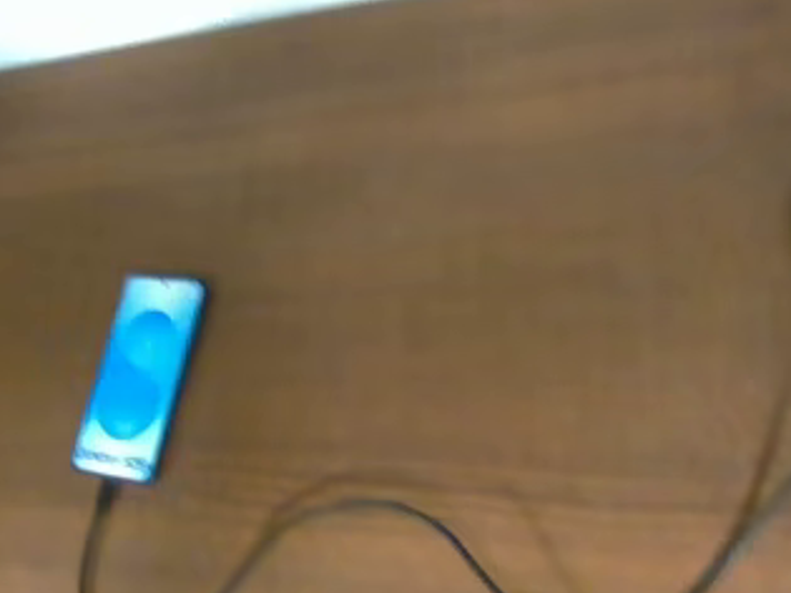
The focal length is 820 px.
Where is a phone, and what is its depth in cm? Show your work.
Pixel: (136, 383)
Edge pixels: (110, 476), (168, 278)
Size in pixels = √((168 − 110)² + (476 − 278)²) = 206 px
Real size ≈ 15.7 cm
Depth = focal length × real size ÷ size in pixels = 820 × 15.7 ÷ 206 = 62.5 cm
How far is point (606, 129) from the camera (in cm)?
56.3
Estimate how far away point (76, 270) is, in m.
0.69
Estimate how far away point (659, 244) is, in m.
0.52
